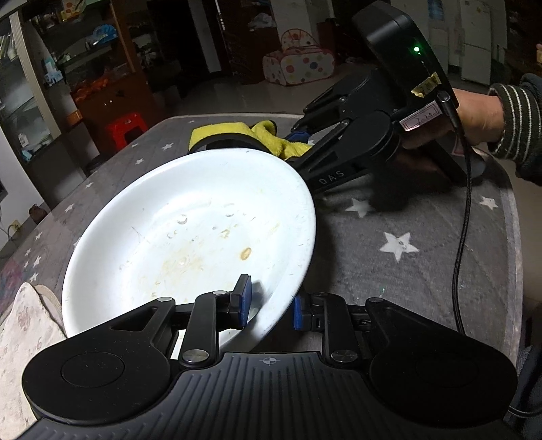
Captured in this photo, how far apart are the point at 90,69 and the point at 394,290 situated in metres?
2.868

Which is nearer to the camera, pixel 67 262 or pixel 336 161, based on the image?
pixel 336 161

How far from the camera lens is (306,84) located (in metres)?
2.942

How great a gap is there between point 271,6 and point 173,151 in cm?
450.4

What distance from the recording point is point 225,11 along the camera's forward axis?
113.93 inches

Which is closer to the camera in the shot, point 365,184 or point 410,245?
point 410,245

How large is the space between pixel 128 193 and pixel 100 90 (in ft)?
7.979

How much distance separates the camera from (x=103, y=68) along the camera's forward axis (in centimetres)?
179.5

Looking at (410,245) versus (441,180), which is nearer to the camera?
(410,245)

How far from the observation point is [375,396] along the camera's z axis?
4.5 cm

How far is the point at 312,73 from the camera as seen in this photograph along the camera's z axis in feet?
9.928

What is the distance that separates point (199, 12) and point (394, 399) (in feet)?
18.557

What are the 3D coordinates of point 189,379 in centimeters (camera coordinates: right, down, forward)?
(-2.0, 3.9, 5.1)

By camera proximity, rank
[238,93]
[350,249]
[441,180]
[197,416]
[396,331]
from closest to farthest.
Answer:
[197,416] → [396,331] → [350,249] → [441,180] → [238,93]

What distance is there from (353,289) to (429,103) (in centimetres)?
12.7

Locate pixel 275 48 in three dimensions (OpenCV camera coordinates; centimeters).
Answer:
(8.2, -293.4, 355.0)

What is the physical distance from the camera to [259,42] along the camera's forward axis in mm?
3382

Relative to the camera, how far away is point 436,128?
0.464 ft

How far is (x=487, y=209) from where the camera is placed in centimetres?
16.3

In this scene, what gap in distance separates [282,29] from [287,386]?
15.472 ft

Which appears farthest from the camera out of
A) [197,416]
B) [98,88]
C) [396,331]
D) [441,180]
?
[98,88]

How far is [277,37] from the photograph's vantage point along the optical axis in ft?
11.488

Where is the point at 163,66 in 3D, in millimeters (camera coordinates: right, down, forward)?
(-1879, -2740, 3549)
